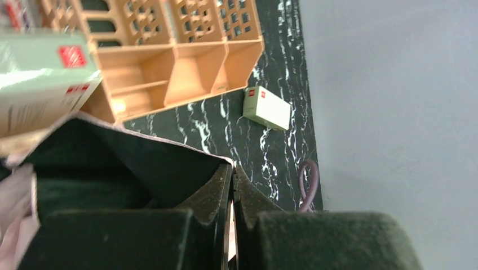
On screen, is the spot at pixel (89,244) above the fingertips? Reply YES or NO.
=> NO.
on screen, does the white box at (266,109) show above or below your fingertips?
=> In the frame, the white box at (266,109) is above the fingertips.
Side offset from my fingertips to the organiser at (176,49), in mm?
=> 58mm to the left, more or less.
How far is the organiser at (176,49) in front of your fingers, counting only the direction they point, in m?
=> Around 0.149m to go.
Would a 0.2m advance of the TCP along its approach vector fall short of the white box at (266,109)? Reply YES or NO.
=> YES
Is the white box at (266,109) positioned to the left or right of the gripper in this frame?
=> Right, no doubt.
